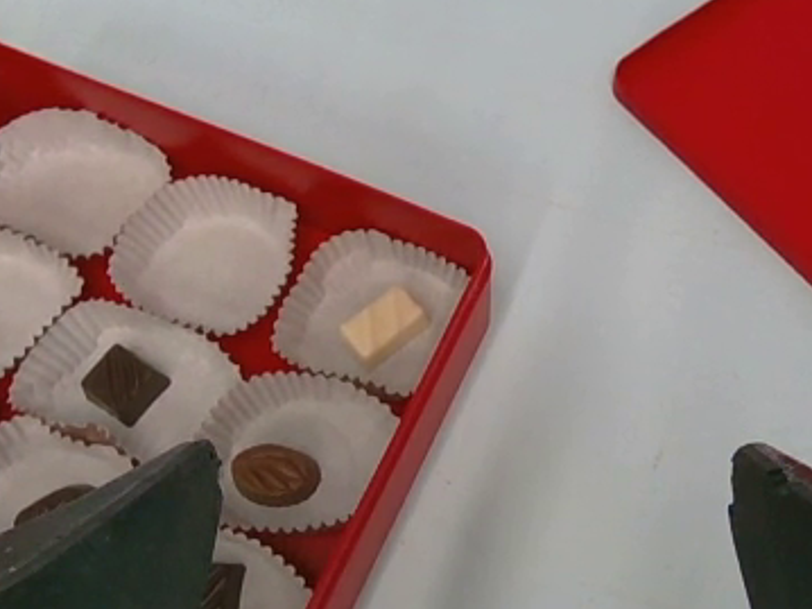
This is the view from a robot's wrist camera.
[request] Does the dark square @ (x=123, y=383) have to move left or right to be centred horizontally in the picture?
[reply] right
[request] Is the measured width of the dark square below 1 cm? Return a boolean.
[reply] false
